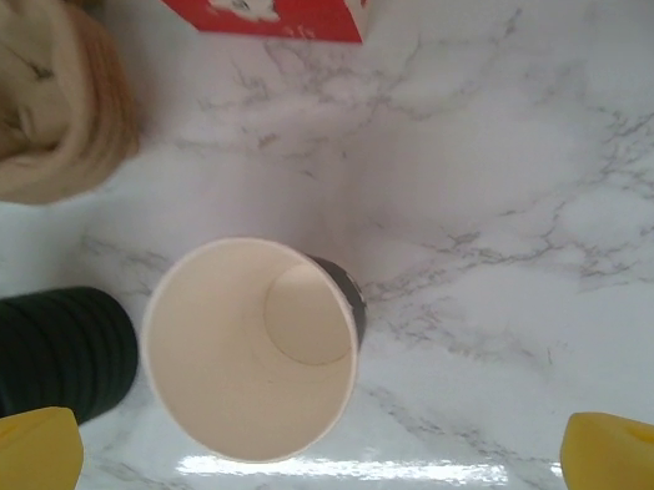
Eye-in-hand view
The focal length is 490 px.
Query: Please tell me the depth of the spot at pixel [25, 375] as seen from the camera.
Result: Around 239 millimeters
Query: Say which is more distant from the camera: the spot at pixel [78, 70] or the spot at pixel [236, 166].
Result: The spot at pixel [236, 166]
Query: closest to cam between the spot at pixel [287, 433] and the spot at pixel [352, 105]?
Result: The spot at pixel [287, 433]
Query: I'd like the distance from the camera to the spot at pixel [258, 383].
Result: Around 247 millimeters
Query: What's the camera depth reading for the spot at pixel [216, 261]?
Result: Around 208 millimeters
